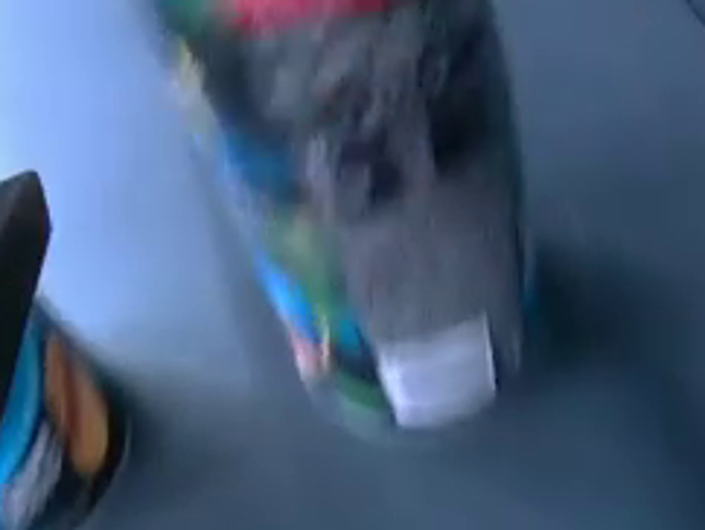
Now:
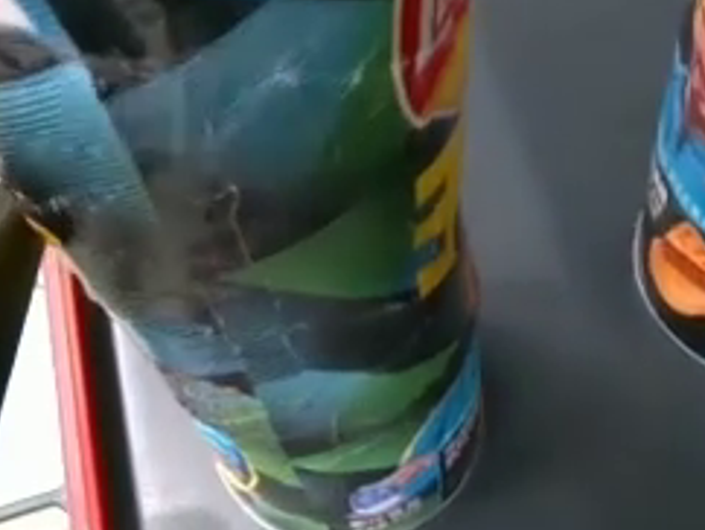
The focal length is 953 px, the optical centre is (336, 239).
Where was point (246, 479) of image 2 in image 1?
out of view
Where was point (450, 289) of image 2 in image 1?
out of view
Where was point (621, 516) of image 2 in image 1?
out of view
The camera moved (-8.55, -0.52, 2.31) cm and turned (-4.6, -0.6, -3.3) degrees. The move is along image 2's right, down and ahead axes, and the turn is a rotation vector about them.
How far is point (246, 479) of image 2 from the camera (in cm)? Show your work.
In image 1: out of view, so can't triangulate
Depth by eye ≈ 19.1 cm
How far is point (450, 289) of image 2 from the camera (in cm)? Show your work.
In image 1: out of view, so can't triangulate
Depth by eye ≈ 14.3 cm
